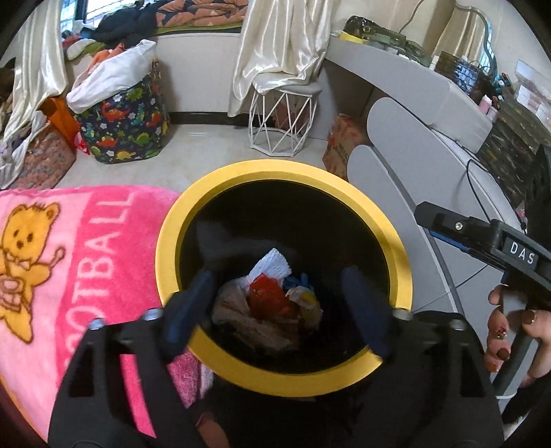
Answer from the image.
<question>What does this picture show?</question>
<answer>It shows dark, blurry gripper jaws in front of a yellow-rimmed bin holding crumpled wrappers, next to a pink blanket.</answer>
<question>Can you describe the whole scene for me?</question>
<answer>A round black bin with a yellow rim stands in the middle of a cluttered room, with some crumpled wrappers inside it. A pink blanket with a yellow cartoon animal lies to the left, and a hand holds a black device on the right. Behind the bin are a patterned bag, a white wire-framed stand and some grey furniture.</answer>
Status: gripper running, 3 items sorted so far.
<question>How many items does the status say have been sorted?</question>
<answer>3 items</answer>
<question>What's the 3D distance the point located at (430, 165) to pixel (364, 298) in inches?</question>
<answer>19.0 inches</answer>
<question>The point located at (430, 165) or the point located at (124, 127): which one is farther away from the camera?</question>
<answer>the point located at (124, 127)</answer>
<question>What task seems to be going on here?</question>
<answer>Putting trash in a bin or taking it out</answer>
